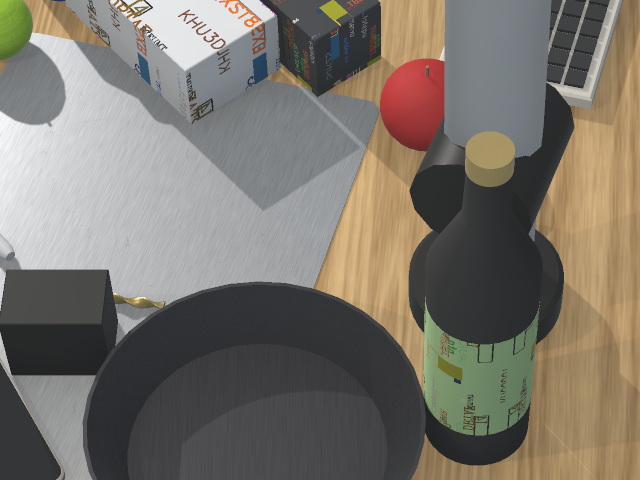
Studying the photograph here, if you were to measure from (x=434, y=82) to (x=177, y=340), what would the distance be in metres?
0.29

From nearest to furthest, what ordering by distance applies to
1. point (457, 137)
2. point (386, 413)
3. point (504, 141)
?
point (504, 141)
point (457, 137)
point (386, 413)

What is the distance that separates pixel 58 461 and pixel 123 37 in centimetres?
39.2

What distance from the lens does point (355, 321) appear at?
4.872 feet

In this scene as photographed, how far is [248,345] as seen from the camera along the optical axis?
151.7 cm

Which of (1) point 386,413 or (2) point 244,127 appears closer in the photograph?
(1) point 386,413

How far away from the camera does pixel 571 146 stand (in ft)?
5.36

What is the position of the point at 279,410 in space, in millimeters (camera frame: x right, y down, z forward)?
(-29, 123, 1481)

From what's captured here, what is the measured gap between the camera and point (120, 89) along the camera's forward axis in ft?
5.52

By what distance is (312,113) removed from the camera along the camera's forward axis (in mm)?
1661

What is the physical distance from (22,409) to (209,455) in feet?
0.47

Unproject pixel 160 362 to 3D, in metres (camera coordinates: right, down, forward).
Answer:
(-0.117, 0.090, 1.495)

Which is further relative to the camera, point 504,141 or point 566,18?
point 566,18

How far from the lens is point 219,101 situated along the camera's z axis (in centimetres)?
166.3

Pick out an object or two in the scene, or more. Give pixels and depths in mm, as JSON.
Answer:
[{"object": "bottle", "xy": [481, 316], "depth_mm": 1310}]

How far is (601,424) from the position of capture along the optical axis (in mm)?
1471

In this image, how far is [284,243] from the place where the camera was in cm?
158.0

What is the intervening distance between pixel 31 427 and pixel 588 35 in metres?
0.57
